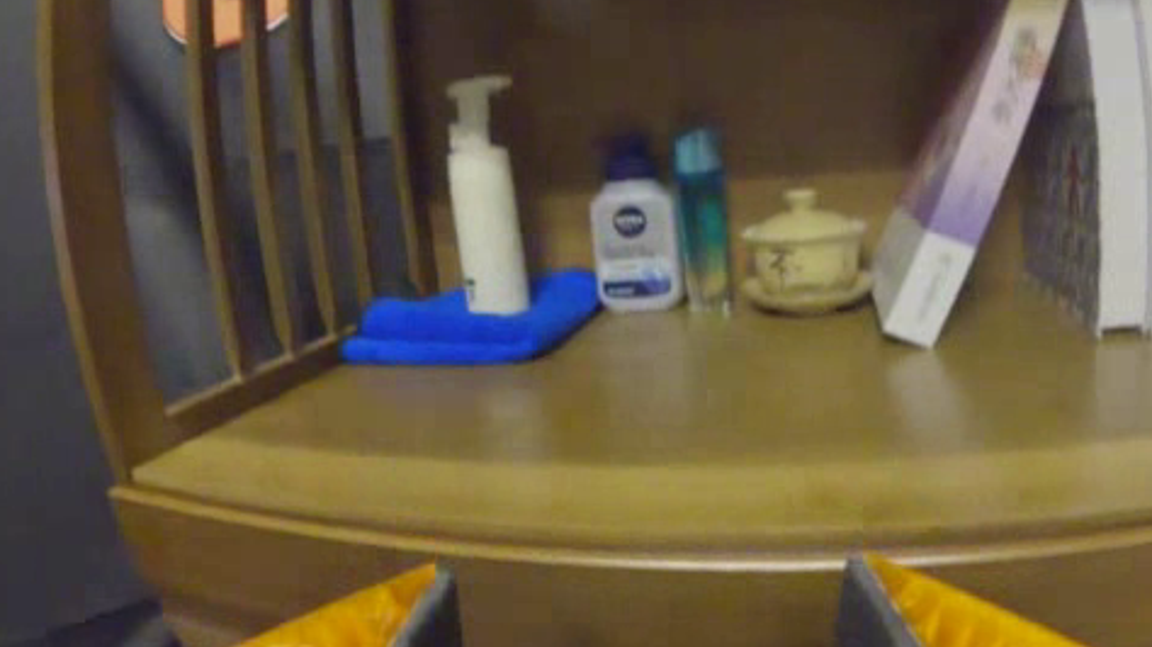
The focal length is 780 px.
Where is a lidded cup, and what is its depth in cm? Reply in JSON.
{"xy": [808, 254], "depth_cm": 47.6}
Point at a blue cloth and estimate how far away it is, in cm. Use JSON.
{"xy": [460, 327], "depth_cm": 47.2}
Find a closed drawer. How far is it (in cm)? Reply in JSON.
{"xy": [754, 643], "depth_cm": 21.9}
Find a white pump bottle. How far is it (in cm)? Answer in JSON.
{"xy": [484, 200], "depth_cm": 53.4}
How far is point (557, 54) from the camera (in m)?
0.579
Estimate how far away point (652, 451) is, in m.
0.306
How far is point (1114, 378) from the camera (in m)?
0.311
